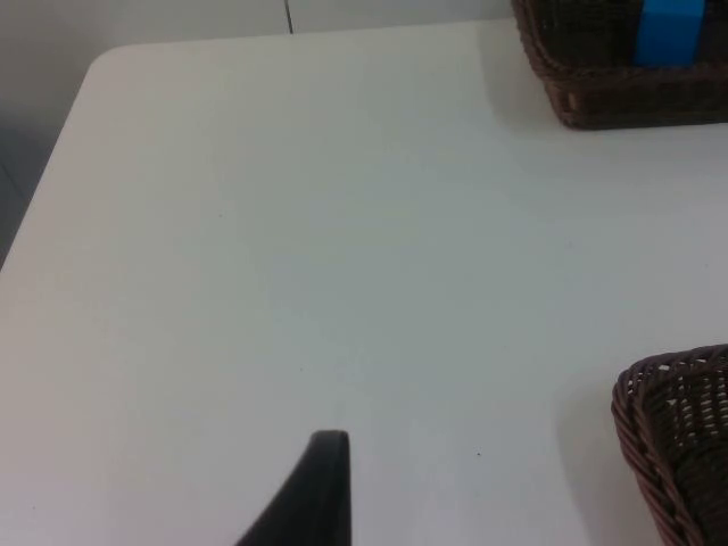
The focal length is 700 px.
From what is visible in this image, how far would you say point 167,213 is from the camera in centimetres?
58.6

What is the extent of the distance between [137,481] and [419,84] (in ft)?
1.462

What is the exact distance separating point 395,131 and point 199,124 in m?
0.187

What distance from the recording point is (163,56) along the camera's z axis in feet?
2.444

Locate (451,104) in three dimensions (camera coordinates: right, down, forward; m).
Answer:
(0.078, -0.172, 0.658)

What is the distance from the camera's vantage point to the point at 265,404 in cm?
46.0

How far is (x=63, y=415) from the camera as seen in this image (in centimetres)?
46.5

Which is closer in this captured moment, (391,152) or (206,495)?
(206,495)

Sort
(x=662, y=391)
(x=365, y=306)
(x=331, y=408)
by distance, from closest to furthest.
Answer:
(x=662, y=391), (x=331, y=408), (x=365, y=306)

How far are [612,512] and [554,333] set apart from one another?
0.126 metres

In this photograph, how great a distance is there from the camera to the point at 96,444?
450 millimetres

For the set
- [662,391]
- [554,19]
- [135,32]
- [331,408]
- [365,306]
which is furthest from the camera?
[135,32]

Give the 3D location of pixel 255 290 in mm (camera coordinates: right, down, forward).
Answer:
(-85, 3, 524)

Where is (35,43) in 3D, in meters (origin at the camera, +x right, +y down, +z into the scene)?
(-0.357, -0.261, 0.755)

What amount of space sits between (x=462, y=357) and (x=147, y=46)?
0.520 metres

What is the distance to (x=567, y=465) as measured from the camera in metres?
0.419

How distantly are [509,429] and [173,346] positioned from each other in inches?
9.38

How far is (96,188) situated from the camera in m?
0.613

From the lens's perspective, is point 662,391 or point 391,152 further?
point 391,152

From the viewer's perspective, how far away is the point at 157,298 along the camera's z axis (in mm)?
525

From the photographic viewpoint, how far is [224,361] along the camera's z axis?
0.485 m

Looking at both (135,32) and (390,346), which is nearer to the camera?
(390,346)

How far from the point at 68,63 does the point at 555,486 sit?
67.5 centimetres
